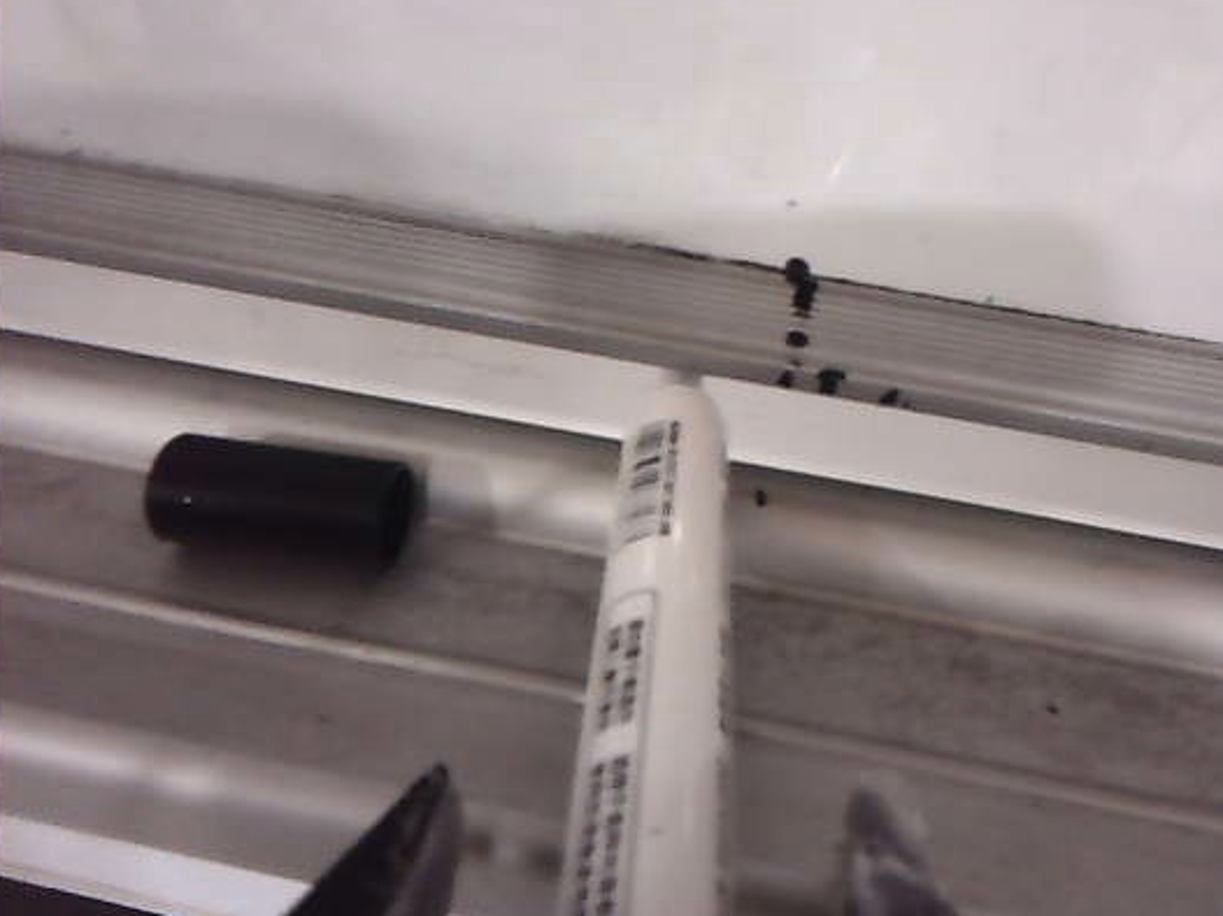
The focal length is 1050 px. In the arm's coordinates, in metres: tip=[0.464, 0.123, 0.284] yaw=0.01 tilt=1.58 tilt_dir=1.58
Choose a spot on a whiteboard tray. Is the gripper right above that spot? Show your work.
Whiteboard tray: at (1103, 628)
Where the gripper would land: (644, 805)
Error right in the image ≈ 0.059 m
Error up in the image ≈ 0.049 m
Image right, in the arm's axes = (cos(yaw), sin(yaw)) = (cos(0.01), sin(0.01)) = (1.000, 0.010)
Image up, in the arm's axes = (-sin(yaw), cos(yaw)) = (-0.010, 1.000)
Move = error right · image right + error up · image up = 0.059 · (1.000, 0.010) + 0.049 · (-0.010, 1.000) = (0.059, 0.050) m
New position = tip + move = (0.464, 0.123) + (0.059, 0.050) = (0.523, 0.173) m
Length of the move = √(0.059² + 0.050²) = 0.077 m
Lined up (within 0.02 m)? 0.077 ≥ 0.02, so no
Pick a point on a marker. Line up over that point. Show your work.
Marker: at (647, 700)
Where the gripper would land: (644, 805)
Error right in the image ≈ 0.000 m
Error up in the image ≈ 0.010 m
Image right, in the arm's axes = (cos(yaw), sin(yaw)) = (cos(0.01), sin(0.01)) = (1.000, 0.010)
Image up, in the arm's axes = (-sin(yaw), cos(yaw)) = (-0.010, 1.000)
Move = error right · image right + error up · image up = 0.000 · (1.000, 0.010) + 0.010 · (-0.010, 1.000) = (0.000, 0.010) m
New position = tip + move = (0.464, 0.123) + (0.000, 0.010) = (0.464, 0.133) m
Length of the move = √(0.000² + 0.010²) = 0.010 m
Lined up already (within 0.02 m)? 0.010 < 0.02, so yes
